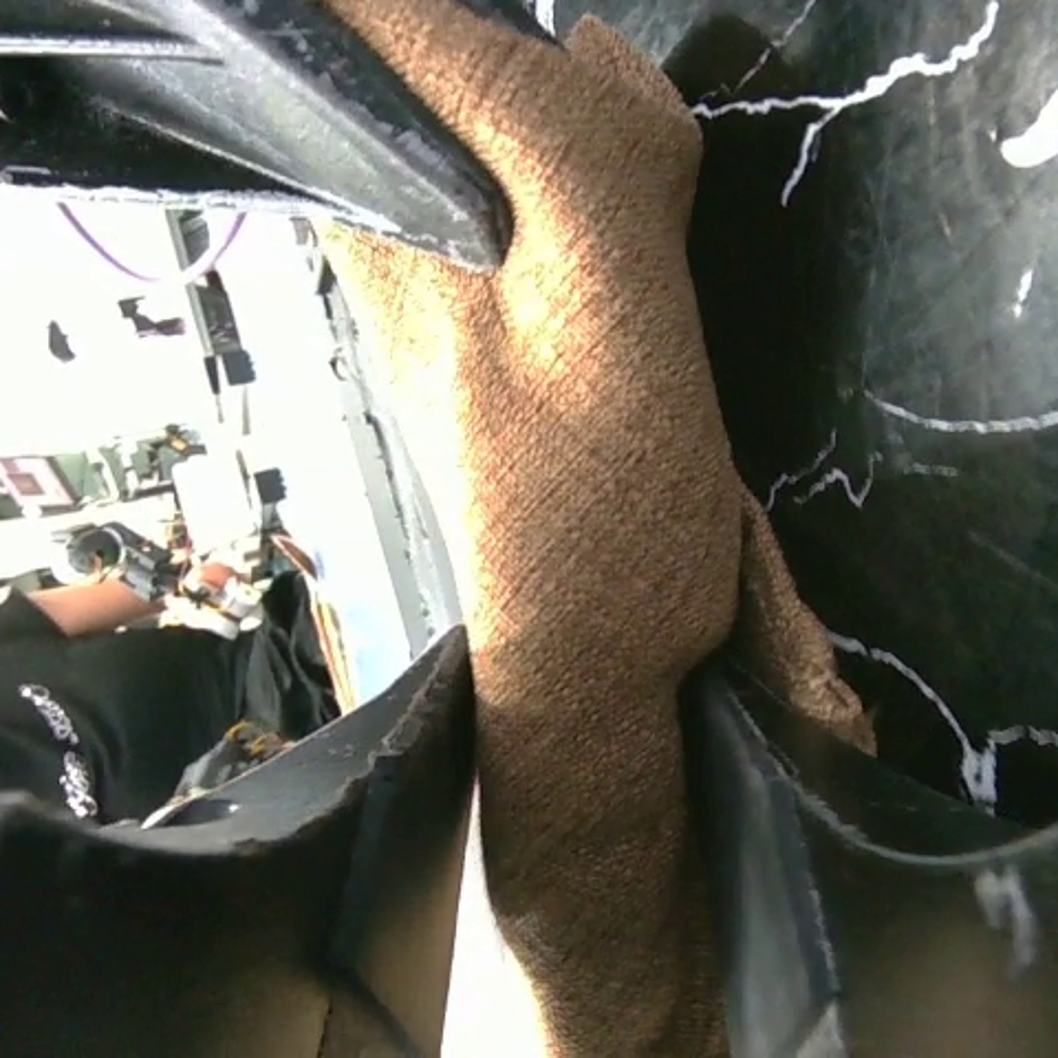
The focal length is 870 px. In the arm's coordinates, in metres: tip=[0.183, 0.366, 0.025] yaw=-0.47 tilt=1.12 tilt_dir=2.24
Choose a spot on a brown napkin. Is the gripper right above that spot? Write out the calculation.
Brown napkin: at (552, 397)
Spot straight below the gripper: (672, 621)
Gap right in the picture ≈ 0.022 m (measured parallel to the ground, though from here the point appears left of the landing spot)
Gap up in the picture ≈ 0.055 m
Picture right, in the arm's axes = (cos(yaw), sin(yaw)) = (cos(-0.47), sin(-0.47)) = (0.892, -0.453)
Picture up, in the arm's axes = (-sin(yaw), cos(yaw)) = (0.453, 0.892)
Move = gap right * picture right + gap up * picture up = 0.022 * (0.892, -0.453) + 0.055 * (0.453, 0.892) = (0.045, 0.039) m
New position = tip + move = (0.183, 0.366) + (0.045, 0.039) = (0.228, 0.405) m
Length of the move = sqrt(0.045^2 + 0.039^2) = 0.060 m
Lined up (within 0.02 m)? 0.060 >= 0.02, so no
